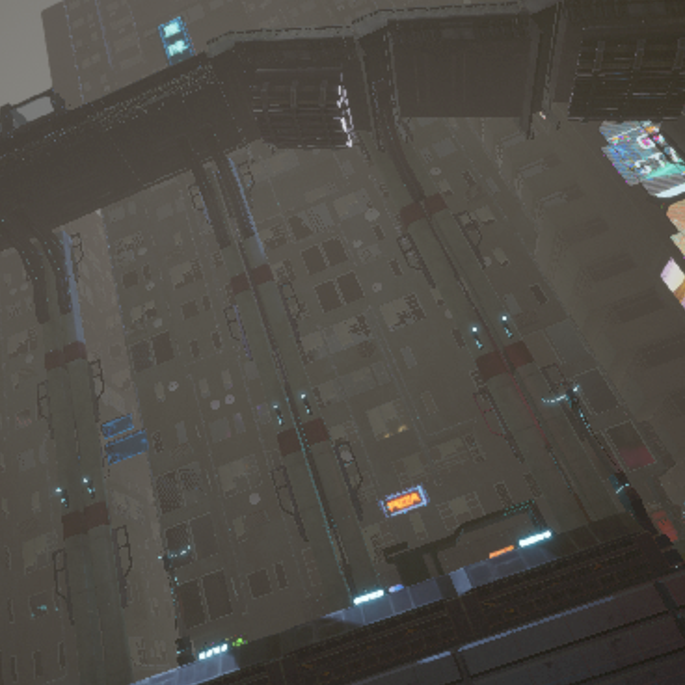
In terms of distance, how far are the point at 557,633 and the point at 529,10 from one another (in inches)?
948

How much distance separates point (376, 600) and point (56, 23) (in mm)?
61128

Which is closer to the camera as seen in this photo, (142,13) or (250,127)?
(250,127)

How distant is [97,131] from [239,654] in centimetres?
2445

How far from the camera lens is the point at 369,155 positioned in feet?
108

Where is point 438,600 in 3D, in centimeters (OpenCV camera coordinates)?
(295, 809, 1841)

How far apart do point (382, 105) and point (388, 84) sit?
103cm

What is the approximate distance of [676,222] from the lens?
3393 centimetres

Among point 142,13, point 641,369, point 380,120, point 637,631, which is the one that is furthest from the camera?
point 142,13

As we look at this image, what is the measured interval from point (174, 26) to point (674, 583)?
34.2 m

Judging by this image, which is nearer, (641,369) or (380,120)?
(380,120)

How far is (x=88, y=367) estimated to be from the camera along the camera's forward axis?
29791 mm

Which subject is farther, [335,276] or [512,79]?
[335,276]

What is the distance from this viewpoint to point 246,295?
97.5 ft

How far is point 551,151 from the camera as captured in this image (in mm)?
42179

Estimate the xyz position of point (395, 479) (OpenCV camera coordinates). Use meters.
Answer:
(2.69, 7.23, 31.09)

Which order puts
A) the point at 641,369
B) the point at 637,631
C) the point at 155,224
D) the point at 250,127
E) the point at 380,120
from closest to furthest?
the point at 637,631 → the point at 380,120 → the point at 250,127 → the point at 641,369 → the point at 155,224

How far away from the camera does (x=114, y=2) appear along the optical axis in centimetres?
5669

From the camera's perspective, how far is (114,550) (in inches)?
985

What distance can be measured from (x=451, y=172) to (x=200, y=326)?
18.3 metres

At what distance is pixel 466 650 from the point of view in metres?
17.1

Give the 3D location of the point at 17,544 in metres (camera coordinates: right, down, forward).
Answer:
(-19.21, 11.95, 33.09)

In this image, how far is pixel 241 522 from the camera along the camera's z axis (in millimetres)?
31468
